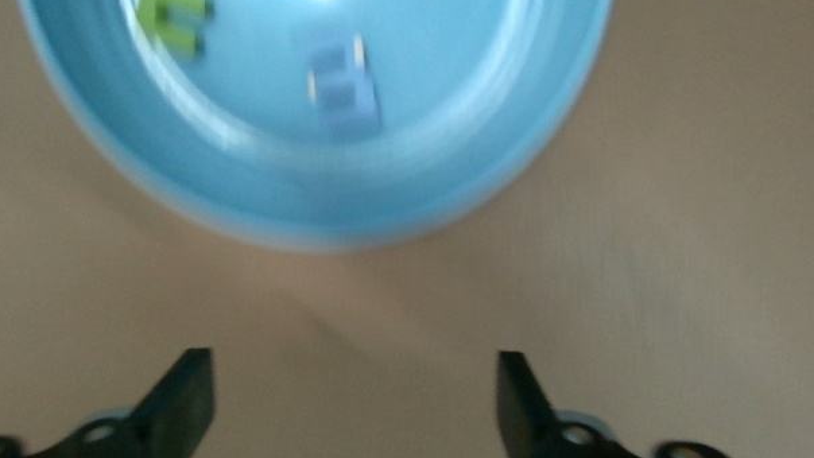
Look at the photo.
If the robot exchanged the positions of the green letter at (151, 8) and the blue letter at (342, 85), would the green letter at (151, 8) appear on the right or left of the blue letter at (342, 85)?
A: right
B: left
A
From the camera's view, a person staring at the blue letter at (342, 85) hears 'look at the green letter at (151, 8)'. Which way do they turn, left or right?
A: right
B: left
B
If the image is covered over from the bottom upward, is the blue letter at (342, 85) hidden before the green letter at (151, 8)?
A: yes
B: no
A
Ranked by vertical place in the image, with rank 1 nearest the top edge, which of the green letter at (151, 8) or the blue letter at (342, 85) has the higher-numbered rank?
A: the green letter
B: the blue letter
B
